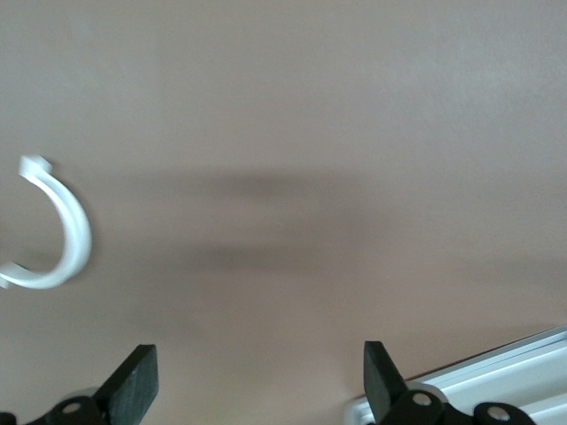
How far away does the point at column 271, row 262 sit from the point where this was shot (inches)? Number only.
17
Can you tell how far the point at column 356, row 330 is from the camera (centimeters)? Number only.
43
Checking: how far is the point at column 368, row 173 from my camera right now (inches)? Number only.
15
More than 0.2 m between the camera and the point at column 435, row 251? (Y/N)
Y.
